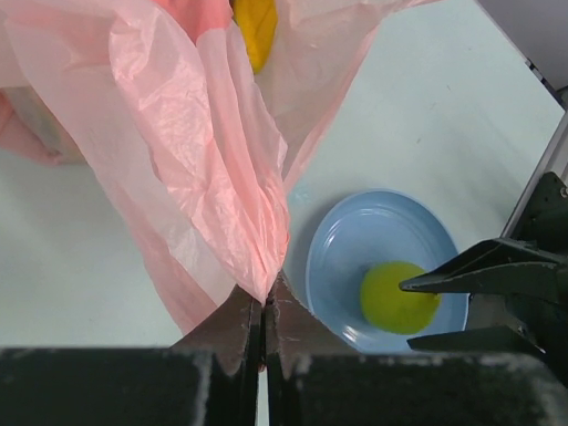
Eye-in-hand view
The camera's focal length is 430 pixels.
Report the depth value at the point at x=455, y=208. Tell me briefly. Answer: It's about 0.534 metres away.
Could you check which is nearer to the camera, the point at x=520, y=32 or the point at x=268, y=195? Tell me briefly. Answer: The point at x=268, y=195 is closest.
Which lies at the greater depth: the point at x=553, y=26 or the point at x=464, y=114? Tell me briefly. Answer: The point at x=553, y=26 lies farther out.
How far is the point at x=326, y=184 from me, looking through this camera? Tell me briefly. Answer: About 0.463 metres.
